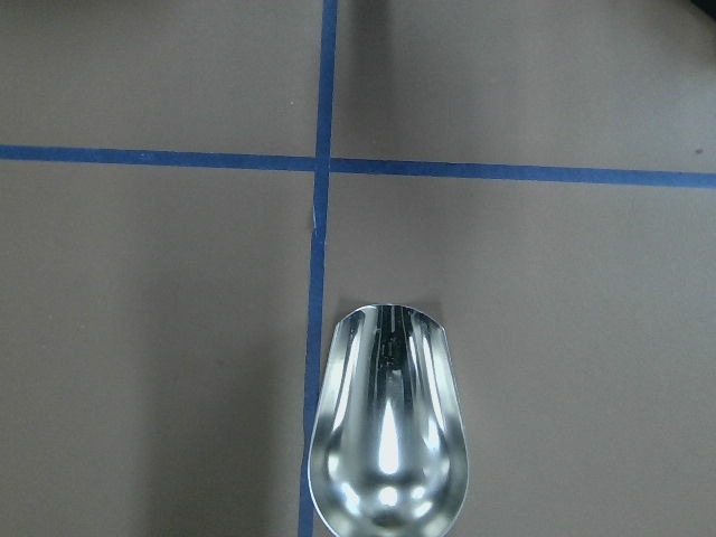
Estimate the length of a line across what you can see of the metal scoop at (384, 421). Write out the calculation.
True size ≈ 9.6 cm
Opposite edges: (314, 421), (462, 421)
Size in pixels = 462 − 314 = 148 px
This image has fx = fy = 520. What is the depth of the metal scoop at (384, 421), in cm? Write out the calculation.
Distance from the camera = focal length × true size / size in pixels = 520 × 9.6 / 148 = 33.7 cm
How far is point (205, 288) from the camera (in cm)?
35.5
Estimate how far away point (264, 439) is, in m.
0.353
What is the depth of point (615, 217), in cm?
35.6
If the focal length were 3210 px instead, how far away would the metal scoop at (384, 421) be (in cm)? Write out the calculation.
Distance from the camera = focal length × true size / size in pixels = 3210 × 9.6 / 148 = 208.2 cm
